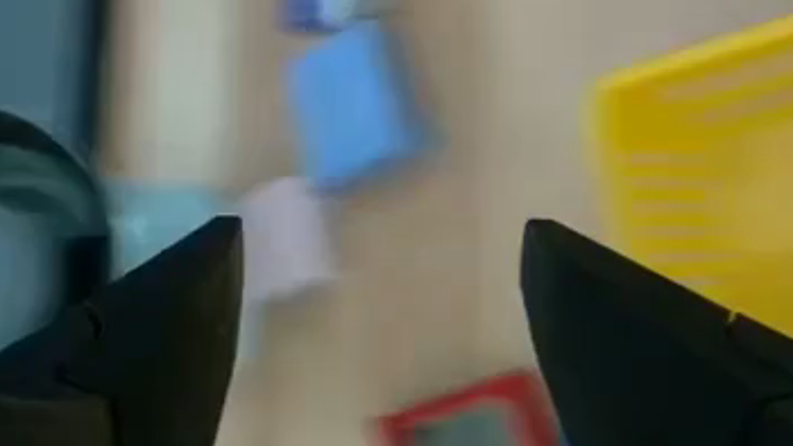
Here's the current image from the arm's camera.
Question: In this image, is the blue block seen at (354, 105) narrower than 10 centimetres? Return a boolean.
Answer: true

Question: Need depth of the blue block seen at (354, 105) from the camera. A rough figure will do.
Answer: 29 centimetres

